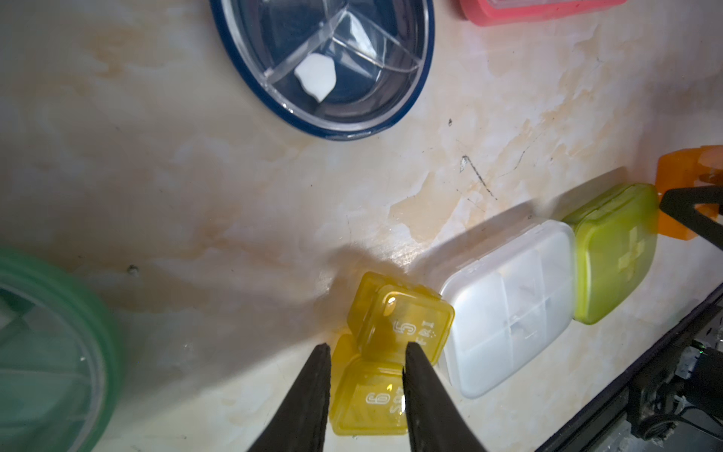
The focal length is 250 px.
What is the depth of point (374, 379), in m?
0.099
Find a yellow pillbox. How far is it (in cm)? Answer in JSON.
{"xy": [368, 403], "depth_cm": 9.9}
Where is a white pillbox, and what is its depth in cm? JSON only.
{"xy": [505, 309], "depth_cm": 13.0}
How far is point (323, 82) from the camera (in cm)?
8.7
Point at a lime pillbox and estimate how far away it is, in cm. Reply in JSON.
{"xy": [614, 251], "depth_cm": 16.3}
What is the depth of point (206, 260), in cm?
9.1
